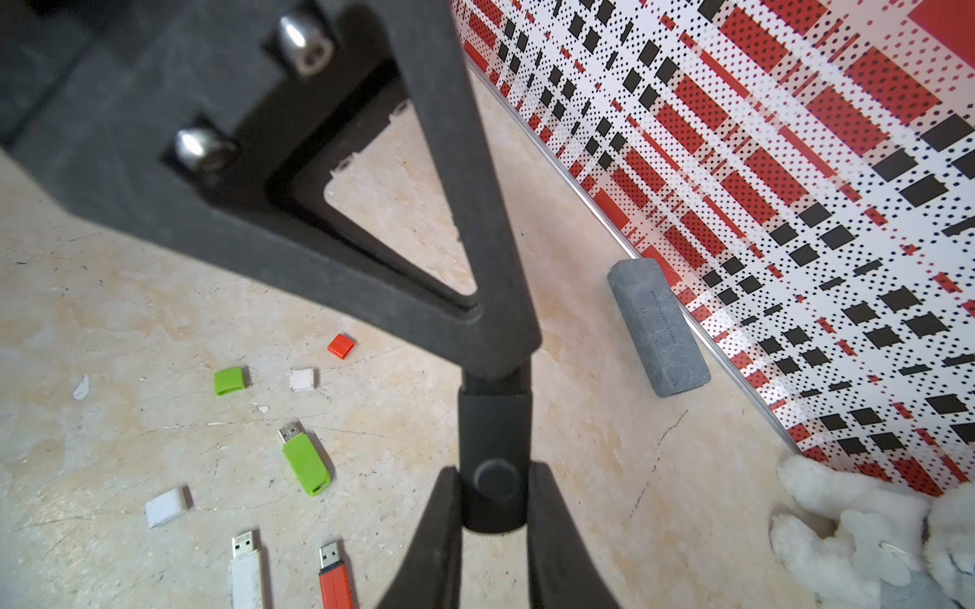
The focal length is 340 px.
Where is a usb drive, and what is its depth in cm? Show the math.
Position in the image: (302, 458)
Edge pixels: (285, 426), (321, 490)
Span in the image = √((321 - 285)² + (490 - 426)²) = 73 px
Actual span ≈ 5.6 cm
Depth = focal length × actual span / span in the image = 340 × 5.6 / 73 = 26.1 cm
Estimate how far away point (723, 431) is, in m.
0.413
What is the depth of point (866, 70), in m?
0.300
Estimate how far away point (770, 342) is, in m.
0.460
